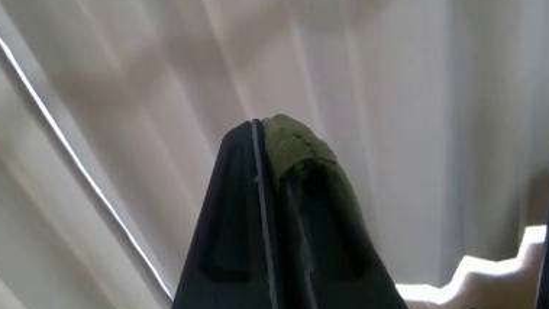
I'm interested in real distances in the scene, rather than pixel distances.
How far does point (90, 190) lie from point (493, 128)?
0.730 m

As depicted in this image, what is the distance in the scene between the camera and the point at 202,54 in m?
0.666

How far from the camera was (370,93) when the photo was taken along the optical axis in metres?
0.807

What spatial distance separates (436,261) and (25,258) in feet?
2.853

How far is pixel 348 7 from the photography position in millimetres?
707

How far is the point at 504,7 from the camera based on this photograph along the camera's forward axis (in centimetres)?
78.1

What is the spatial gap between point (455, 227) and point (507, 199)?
0.123 m

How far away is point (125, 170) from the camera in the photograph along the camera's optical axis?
0.724m

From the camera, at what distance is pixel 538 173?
1.042 meters

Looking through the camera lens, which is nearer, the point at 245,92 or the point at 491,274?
the point at 245,92

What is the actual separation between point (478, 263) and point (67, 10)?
1.062 metres

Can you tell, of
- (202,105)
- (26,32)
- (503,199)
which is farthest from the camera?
(503,199)

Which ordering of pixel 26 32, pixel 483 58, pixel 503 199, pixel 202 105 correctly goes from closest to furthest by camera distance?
pixel 26 32 < pixel 202 105 < pixel 483 58 < pixel 503 199

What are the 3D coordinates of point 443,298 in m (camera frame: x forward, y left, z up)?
(1.178, -0.406, -0.347)

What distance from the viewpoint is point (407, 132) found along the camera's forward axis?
2.860 ft

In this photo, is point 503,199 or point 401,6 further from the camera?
point 503,199

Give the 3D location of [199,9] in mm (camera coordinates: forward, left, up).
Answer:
(640, 104, 198)

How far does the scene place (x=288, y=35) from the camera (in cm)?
68.1

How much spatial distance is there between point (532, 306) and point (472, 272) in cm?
13.8

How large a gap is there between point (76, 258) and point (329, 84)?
0.545 metres

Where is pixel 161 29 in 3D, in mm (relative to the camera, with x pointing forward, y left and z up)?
(612, 150, 164)

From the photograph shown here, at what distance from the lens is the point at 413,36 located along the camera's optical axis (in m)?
0.759

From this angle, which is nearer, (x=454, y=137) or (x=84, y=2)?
(x=84, y=2)
